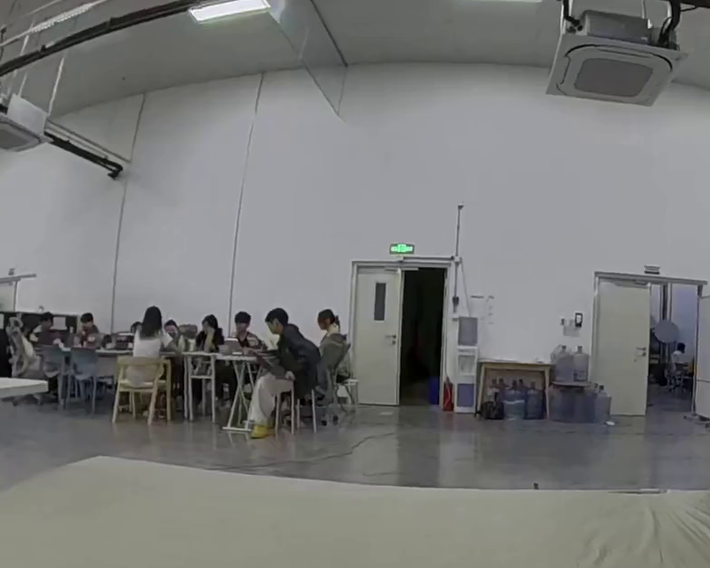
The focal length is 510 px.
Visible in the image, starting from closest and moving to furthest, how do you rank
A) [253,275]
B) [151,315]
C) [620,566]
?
[620,566] → [151,315] → [253,275]

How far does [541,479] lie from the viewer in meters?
3.409

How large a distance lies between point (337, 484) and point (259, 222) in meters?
7.213

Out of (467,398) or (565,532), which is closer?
(565,532)

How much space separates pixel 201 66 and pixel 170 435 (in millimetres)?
6154

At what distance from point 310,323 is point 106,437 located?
12.614ft

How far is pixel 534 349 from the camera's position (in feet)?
23.127

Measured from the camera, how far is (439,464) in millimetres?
3994

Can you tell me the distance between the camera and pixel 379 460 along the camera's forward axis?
411.8cm

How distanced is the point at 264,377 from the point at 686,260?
6.209 m

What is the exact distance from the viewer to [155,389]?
5.378 m

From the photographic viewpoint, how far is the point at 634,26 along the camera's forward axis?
136.56 inches

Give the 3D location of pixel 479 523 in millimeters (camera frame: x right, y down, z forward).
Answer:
(249, 516, 1005)

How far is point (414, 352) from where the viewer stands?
780.4 cm

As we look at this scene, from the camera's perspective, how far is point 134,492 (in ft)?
3.986

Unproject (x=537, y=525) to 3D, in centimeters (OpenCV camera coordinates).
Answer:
(36.9, 51.6, 96.2)

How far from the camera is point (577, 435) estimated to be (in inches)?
200.16

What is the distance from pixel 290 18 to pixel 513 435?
5716mm

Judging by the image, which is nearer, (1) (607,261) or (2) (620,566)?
(2) (620,566)

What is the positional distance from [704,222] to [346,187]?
18.324 feet

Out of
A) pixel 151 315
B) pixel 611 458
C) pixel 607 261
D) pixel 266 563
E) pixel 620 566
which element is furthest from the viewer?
pixel 607 261

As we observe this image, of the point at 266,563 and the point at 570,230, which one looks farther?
the point at 570,230

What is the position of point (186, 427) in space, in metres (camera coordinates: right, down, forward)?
(-1.851, 1.408, 5.267)
